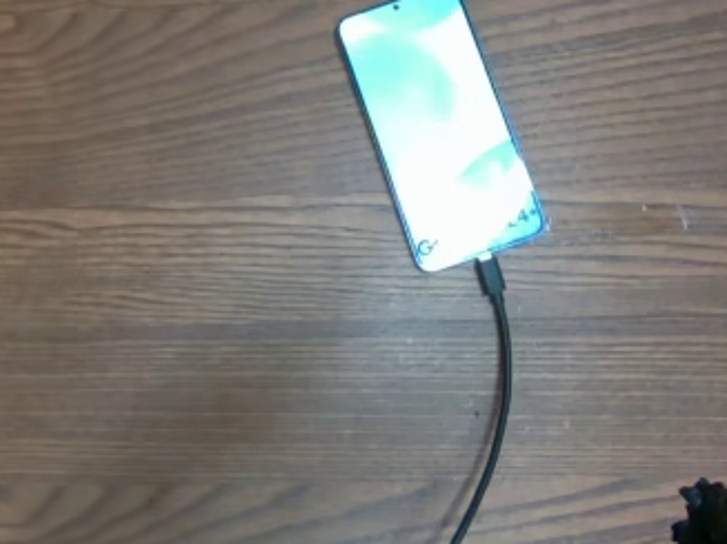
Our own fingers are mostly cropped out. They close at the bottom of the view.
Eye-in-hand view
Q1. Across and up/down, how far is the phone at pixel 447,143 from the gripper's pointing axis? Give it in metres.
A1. right: 0.088 metres / down: 0.041 metres

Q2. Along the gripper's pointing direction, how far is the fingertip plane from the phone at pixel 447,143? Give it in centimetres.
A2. 33.1 centimetres

